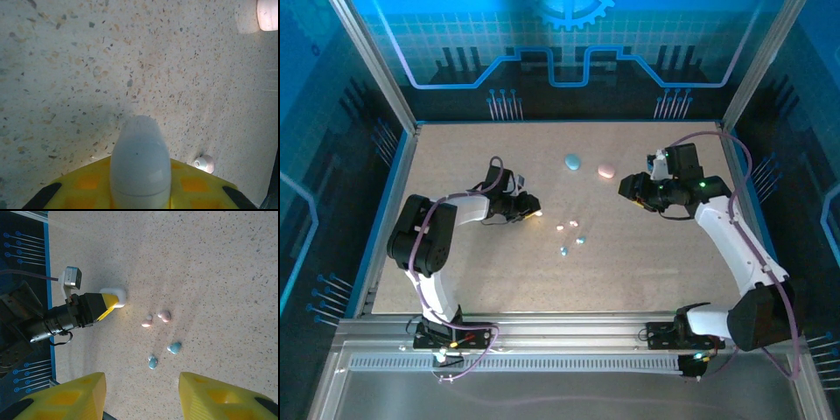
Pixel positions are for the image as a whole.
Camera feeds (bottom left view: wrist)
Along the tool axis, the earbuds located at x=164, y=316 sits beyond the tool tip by 213 millimetres.
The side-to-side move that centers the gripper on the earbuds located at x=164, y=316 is 44 millimetres right.
